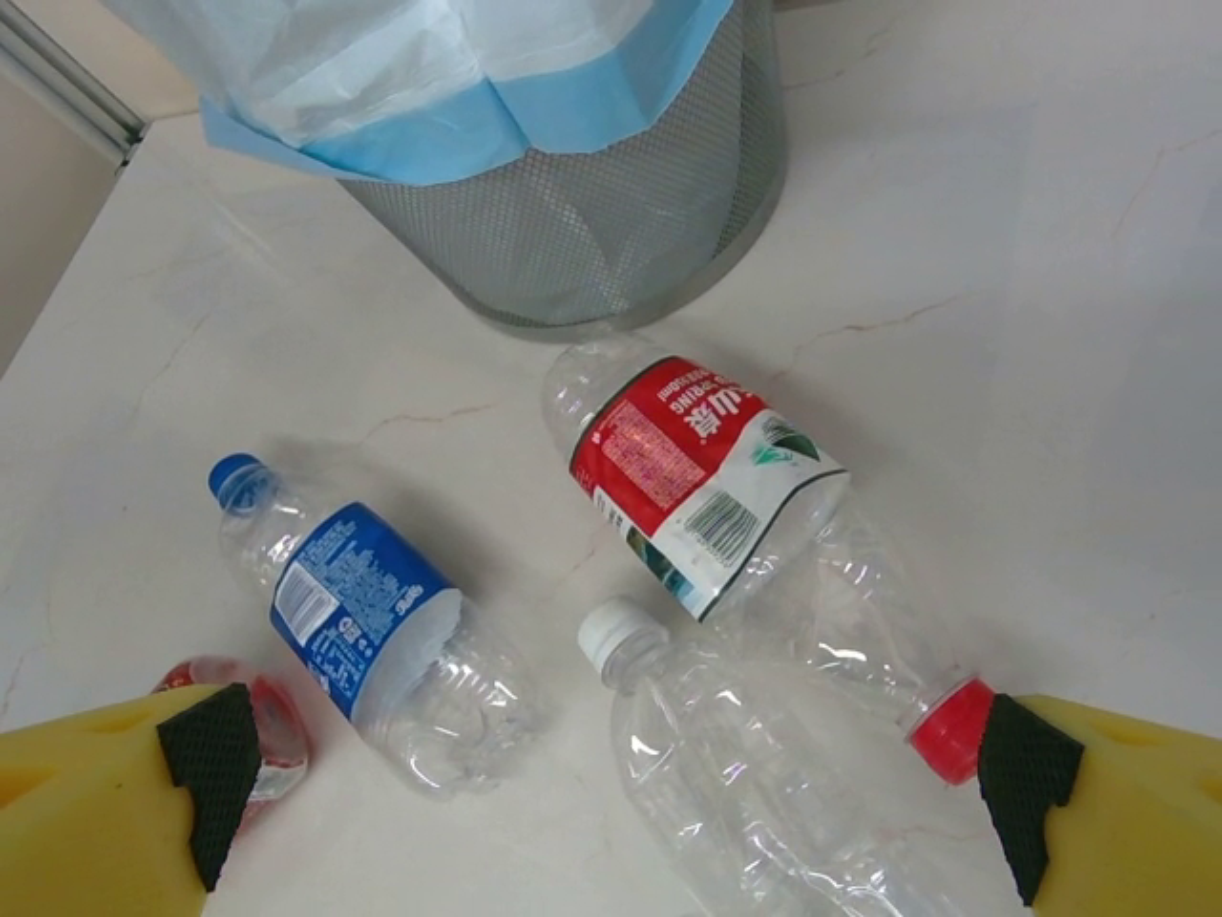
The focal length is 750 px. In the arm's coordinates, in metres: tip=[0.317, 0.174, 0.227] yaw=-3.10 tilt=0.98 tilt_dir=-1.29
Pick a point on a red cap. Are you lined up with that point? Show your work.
Red cap: at (948, 736)
Where the gripper would land if it went straight down: (811, 803)
Gap right in the image: about 0.049 m
Gap up in the image: about 0.016 m
Image right, in the arm's axes = (cos(yaw), sin(yaw)) = (cos(-3.10), sin(-3.10)) = (-0.999, -0.042)
Image up, in the arm's axes = (-sin(yaw), cos(yaw)) = (0.042, -0.999)
Move = gap right * image right + gap up * image up = 0.049 * (-0.999, -0.042) + 0.016 * (0.042, -0.999) = (-0.048, -0.018) m
New position = tip + move = (0.317, 0.174) + (-0.048, -0.018) = (0.269, 0.156) m
Distance to move = sqrt((-0.048)^2 + (-0.018)^2) = 0.051 m
Lined up (within 0.02 m)? 0.051 >= 0.02, so no
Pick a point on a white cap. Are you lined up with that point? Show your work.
White cap: at (617, 619)
Where the gripper would land if it went straight down: (811, 803)
Gap right in the image: about -0.062 m
Gap up in the image: about 0.065 m
Image right, in the arm's axes = (cos(yaw), sin(yaw)) = (cos(-3.10), sin(-3.10)) = (-0.999, -0.042)
Image up, in the arm's axes = (-sin(yaw), cos(yaw)) = (0.042, -0.999)
Move = gap right * image right + gap up * image up = -0.062 * (-0.999, -0.042) + 0.065 * (0.042, -0.999) = (0.065, -0.062) m
New position = tip + move = (0.317, 0.174) + (0.065, -0.062) = (0.382, 0.112) m
Distance to move = sqrt(0.065^2 + (-0.062)^2) = 0.090 m
Lined up (within 0.02 m)? 0.090 >= 0.02, so no
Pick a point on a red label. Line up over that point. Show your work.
Red label: at (669, 430)
Where the gripper would land if it went straight down: (811, 803)
Gap right in the image: about -0.036 m
Gap up in the image: about 0.138 m
Image right, in the arm's axes = (cos(yaw), sin(yaw)) = (cos(-3.10), sin(-3.10)) = (-0.999, -0.042)
Image up, in the arm's axes = (-sin(yaw), cos(yaw)) = (0.042, -0.999)
Move = gap right * image right + gap up * image up = -0.036 * (-0.999, -0.042) + 0.138 * (0.042, -0.999) = (0.042, -0.136) m
New position = tip + move = (0.317, 0.174) + (0.042, -0.136) = (0.359, 0.038) m
Distance to move = sqrt(0.042^2 + (-0.136)^2) = 0.142 m
Lined up before the move (within 0.02 m)? 0.142 >= 0.02, so no
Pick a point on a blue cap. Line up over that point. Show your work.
Blue cap: at (235, 463)
Where the gripper would land if it went straight down: (811, 803)
Gap right in the image: about -0.275 m
Gap up in the image: about 0.165 m
Image right, in the arm's axes = (cos(yaw), sin(yaw)) = (cos(-3.10), sin(-3.10)) = (-0.999, -0.042)
Image up, in the arm's axes = (-sin(yaw), cos(yaw)) = (0.042, -0.999)
Move = gap right * image right + gap up * image up = -0.275 * (-0.999, -0.042) + 0.165 * (0.042, -0.999) = (0.282, -0.153) m
New position = tip + move = (0.317, 0.174) + (0.282, -0.153) = (0.599, 0.021) m
Distance to move = sqrt(0.282^2 + (-0.153)^2) = 0.321 m
Lined up before the move (within 0.02 m)? 0.321 >= 0.02, so no
